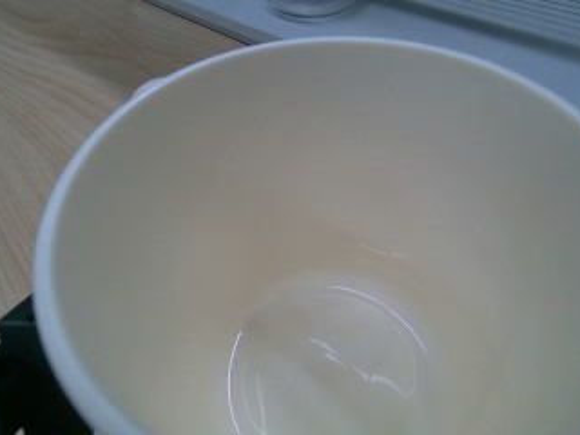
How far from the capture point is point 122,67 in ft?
0.86

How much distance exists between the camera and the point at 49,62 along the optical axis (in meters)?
0.28

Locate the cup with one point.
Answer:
(359, 245)

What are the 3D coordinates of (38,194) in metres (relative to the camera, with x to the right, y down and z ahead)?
(-0.121, -0.011, 0.188)

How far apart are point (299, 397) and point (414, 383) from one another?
3.1 centimetres

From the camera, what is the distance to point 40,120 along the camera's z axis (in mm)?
229

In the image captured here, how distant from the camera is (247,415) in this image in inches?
4.04

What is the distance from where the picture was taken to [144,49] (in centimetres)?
27.8

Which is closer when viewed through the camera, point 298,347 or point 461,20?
point 298,347

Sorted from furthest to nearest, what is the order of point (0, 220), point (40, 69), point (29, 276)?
1. point (40, 69)
2. point (0, 220)
3. point (29, 276)

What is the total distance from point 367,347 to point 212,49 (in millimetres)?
231

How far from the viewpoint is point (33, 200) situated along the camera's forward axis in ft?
0.61

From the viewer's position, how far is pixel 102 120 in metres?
0.23

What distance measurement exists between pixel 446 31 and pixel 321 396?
8.64 inches

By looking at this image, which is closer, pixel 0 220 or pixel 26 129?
pixel 0 220

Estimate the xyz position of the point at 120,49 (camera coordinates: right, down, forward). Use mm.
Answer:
(-122, -120, 281)

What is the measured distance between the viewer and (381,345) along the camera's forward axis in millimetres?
117

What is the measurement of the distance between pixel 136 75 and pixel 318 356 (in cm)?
22.3
